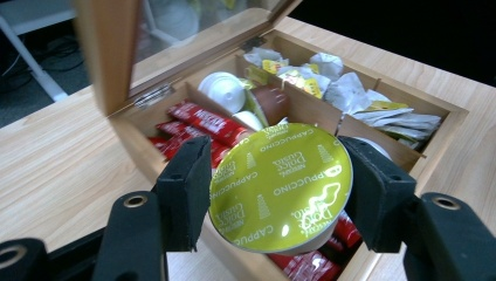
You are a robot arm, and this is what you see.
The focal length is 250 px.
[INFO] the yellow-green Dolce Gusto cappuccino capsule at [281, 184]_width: 43 mm
